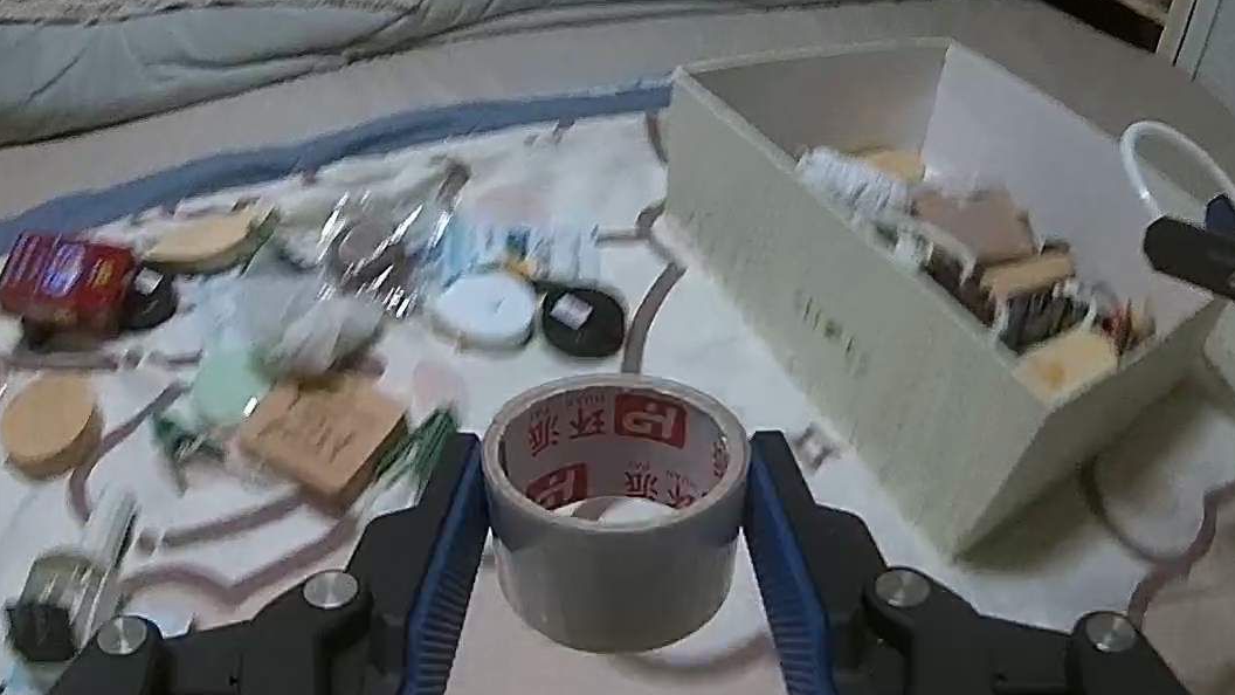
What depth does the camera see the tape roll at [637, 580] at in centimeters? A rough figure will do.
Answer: 10 cm
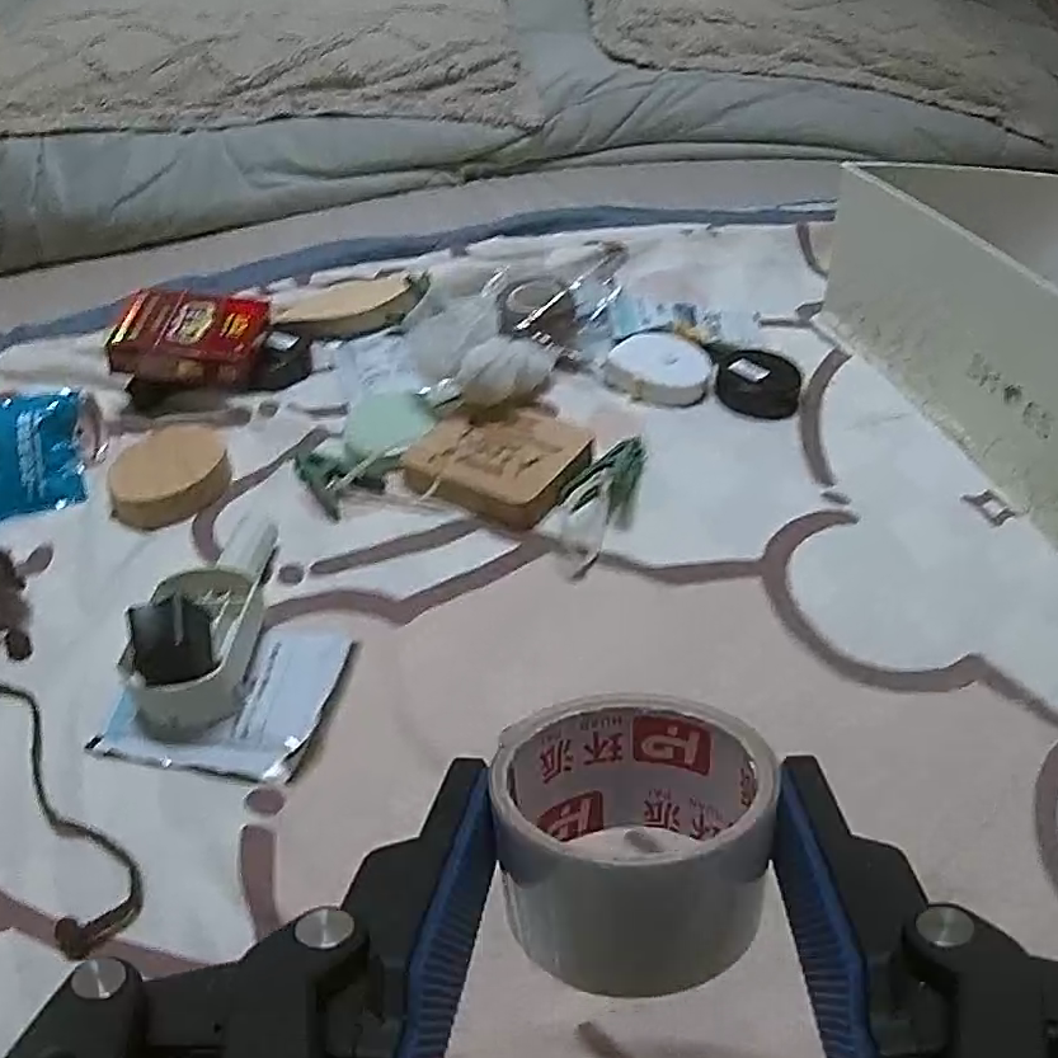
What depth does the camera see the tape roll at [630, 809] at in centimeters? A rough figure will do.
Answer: 13 cm
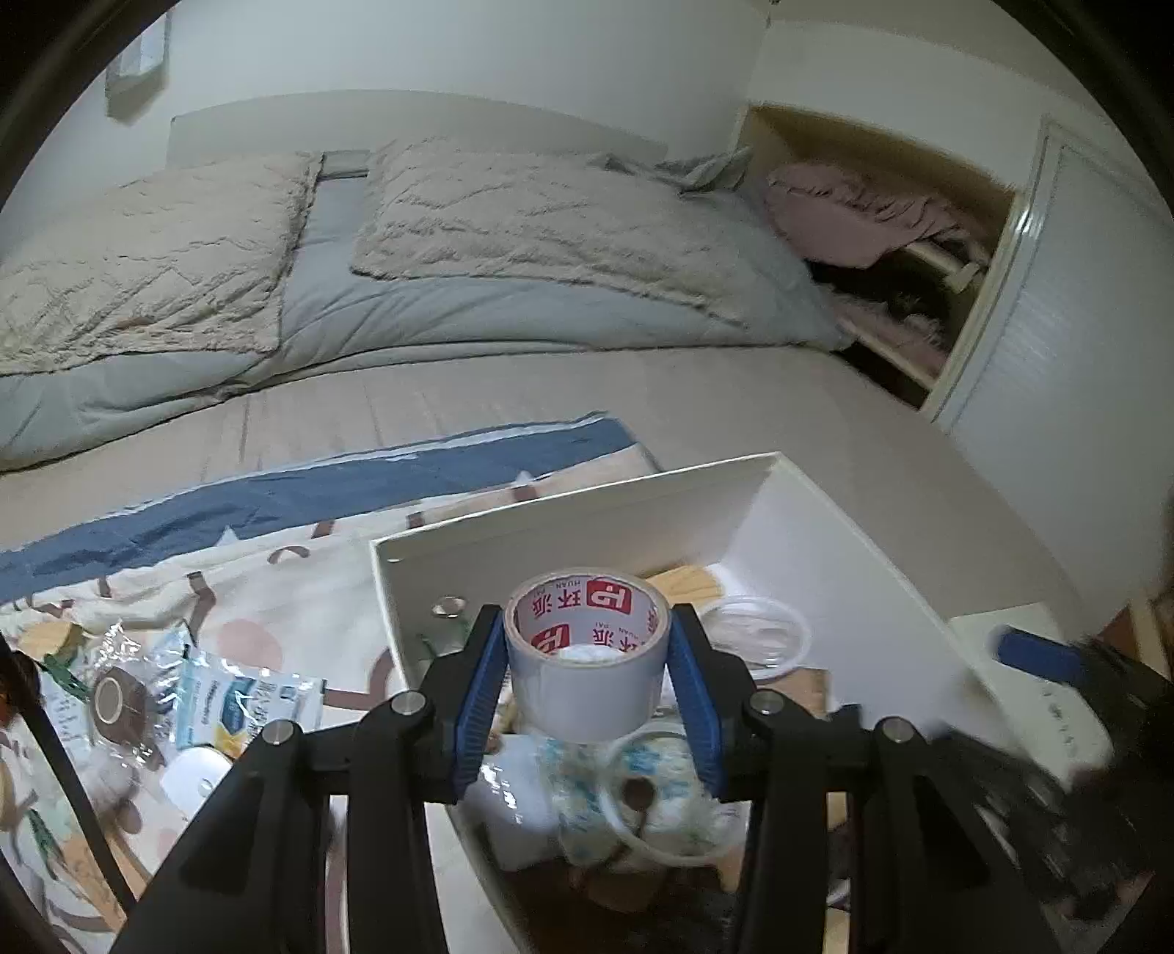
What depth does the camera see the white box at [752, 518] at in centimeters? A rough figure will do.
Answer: 33 cm
